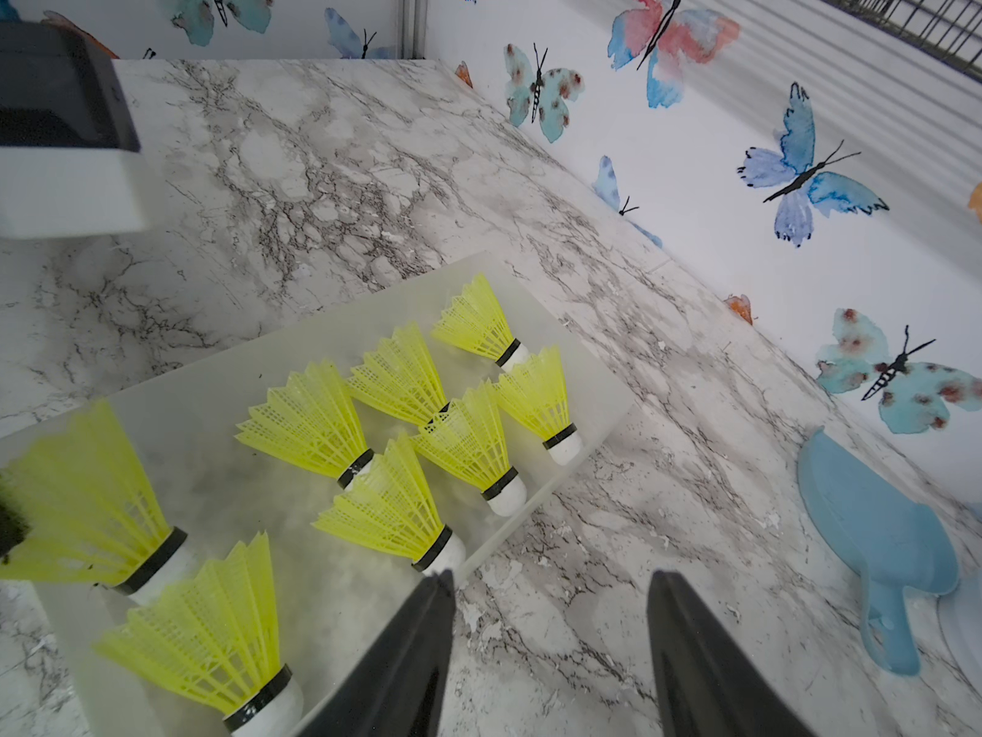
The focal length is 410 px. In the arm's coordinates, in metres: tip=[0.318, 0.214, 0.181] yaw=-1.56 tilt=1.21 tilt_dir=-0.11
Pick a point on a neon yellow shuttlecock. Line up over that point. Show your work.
Neon yellow shuttlecock: at (306, 428)
Spot straight below the gripper: (445, 689)
Error right in the image ≈ -0.091 m
Error up in the image ≈ 0.086 m
Image right, in the arm's axes = (cos(yaw), sin(yaw)) = (cos(-1.56), sin(-1.56)) = (0.011, -1.000)
Image up, in the arm's axes = (-sin(yaw), cos(yaw)) = (1.000, 0.011)
Move = error right × image right + error up × image up = -0.091 × (0.011, -1.000) + 0.086 × (1.000, 0.011) = (0.085, 0.092) m
Target = tip + move = (0.318, 0.214) + (0.085, 0.092) = (0.403, 0.306) m
Length of the move = √(0.085² + 0.092²) = 0.125 m
Lined up to begin with (within 0.02 m)? 0.125 ≥ 0.02, so no
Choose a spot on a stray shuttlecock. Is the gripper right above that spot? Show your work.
Stray shuttlecock: at (200, 643)
Spot straight below the gripper: (445, 689)
Error right in the image ≈ -0.099 m
Error up in the image ≈ 0.004 m
Image right, in the arm's axes = (cos(yaw), sin(yaw)) = (cos(-1.56), sin(-1.56)) = (0.011, -1.000)
Image up, in the arm's axes = (-sin(yaw), cos(yaw)) = (1.000, 0.011)
Move = error right × image right + error up × image up = -0.099 × (0.011, -1.000) + 0.004 × (1.000, 0.011) = (0.003, 0.099) m
Target = tip + move = (0.318, 0.214) + (0.003, 0.099) = (0.321, 0.313) m
Length of the move = √(0.003² + 0.099²) = 0.099 m
Lined up (within 0.02 m)? 0.099 ≥ 0.02, so no
